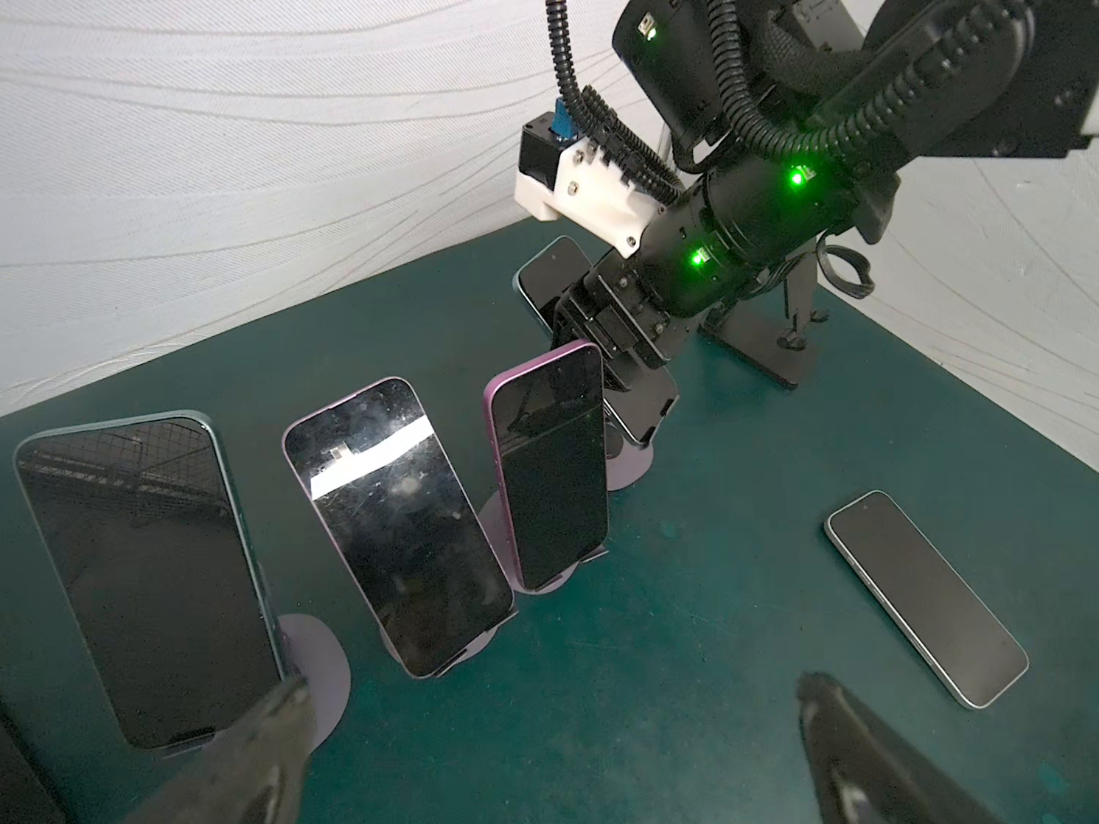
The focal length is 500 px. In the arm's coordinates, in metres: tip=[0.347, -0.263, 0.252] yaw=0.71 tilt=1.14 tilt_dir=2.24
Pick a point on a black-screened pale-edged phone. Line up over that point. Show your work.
Black-screened pale-edged phone: pixel (949, 624)
Spot straight below the gripper: (504, 802)
Gap right in the picture ≈ 0.322 m
Gap up in the picture ≈ 0.099 m
Picture right, in the arm's axes = (cos(yaw), sin(yaw)) = (cos(0.71), sin(0.71)) = (0.758, 0.652)
Picture up, in the arm's axes = (-sin(yaw), cos(yaw)) = (-0.652, 0.758)
Move = gap right × picture right + gap up × picture up = 0.322 × (0.758, 0.652) + 0.099 × (-0.652, 0.758) = (0.180, 0.285) m
Target = tip + move = (0.347, -0.263) + (0.180, 0.285) = (0.527, 0.022) m
Length of the move = √(0.180² + 0.285²) = 0.337 m
Lined up already (within 0.02 m)? 0.337 ≥ 0.02, so no
